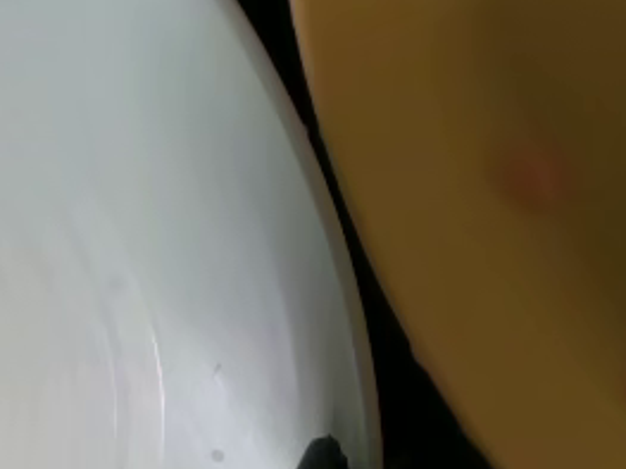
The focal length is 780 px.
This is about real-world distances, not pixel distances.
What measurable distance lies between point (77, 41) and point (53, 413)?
2.10 inches

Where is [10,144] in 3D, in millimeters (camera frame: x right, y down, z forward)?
(-40, -12, 105)

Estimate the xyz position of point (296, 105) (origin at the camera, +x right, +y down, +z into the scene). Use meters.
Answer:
(-0.002, -0.015, 0.092)

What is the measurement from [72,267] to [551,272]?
0.063 meters

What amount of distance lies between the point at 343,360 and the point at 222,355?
1.8 cm

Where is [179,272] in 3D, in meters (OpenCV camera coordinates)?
(-0.017, 0.005, 0.102)

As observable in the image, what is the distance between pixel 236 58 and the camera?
0.092m

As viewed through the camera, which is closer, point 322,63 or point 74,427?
point 322,63

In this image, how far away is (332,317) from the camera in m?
0.095

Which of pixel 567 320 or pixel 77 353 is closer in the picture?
pixel 567 320

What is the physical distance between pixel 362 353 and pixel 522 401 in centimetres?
1.9

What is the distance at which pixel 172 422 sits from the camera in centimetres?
10.9

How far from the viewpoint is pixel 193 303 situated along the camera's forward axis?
10.3 cm

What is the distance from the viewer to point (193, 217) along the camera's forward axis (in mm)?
100

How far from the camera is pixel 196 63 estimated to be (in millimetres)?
94

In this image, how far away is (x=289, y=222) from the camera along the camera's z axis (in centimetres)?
9.5

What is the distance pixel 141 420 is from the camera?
11.0cm

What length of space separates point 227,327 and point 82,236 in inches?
0.92

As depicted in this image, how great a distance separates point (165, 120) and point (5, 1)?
0.085 ft

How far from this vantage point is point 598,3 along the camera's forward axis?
0.247 ft
